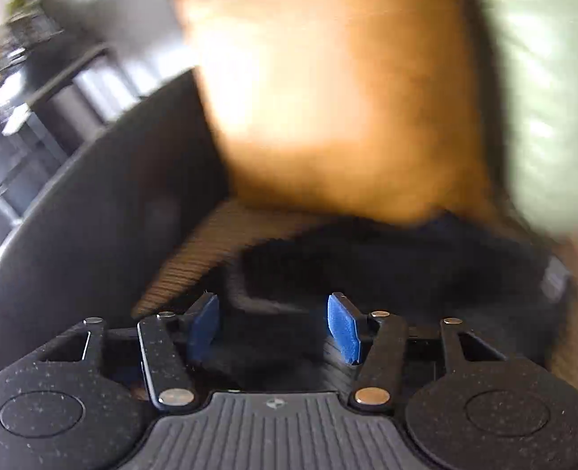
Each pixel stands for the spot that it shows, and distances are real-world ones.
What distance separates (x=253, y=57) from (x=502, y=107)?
0.282 meters

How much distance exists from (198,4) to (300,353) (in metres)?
0.443

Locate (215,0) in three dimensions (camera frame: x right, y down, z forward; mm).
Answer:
(-89, -293, 333)

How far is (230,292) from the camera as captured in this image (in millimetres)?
392

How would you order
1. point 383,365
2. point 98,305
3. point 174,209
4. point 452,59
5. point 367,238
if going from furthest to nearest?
point 174,209, point 98,305, point 367,238, point 452,59, point 383,365

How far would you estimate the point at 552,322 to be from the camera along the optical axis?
0.215 meters

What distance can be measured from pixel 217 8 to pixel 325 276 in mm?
349

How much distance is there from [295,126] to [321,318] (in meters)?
0.213

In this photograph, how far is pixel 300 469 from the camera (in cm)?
4.1

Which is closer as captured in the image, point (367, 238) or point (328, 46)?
point (328, 46)

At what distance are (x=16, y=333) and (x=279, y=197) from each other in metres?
0.450

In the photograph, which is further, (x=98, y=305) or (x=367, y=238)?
(x=98, y=305)

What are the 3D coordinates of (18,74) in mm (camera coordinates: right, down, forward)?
(-614, -366, 504)

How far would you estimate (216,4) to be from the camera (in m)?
0.335

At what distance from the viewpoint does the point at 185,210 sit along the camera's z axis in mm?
569

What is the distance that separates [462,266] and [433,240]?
0.147 feet

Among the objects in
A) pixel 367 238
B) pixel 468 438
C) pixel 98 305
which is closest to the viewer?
pixel 468 438

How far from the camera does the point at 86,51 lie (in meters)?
0.623

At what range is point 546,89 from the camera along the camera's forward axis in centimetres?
22.1

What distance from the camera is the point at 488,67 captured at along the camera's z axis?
0.256 m

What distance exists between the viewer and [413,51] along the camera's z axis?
0.250m

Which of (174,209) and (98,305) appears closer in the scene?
(98,305)

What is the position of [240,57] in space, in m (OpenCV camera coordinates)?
(-0.057, -0.213, 0.357)
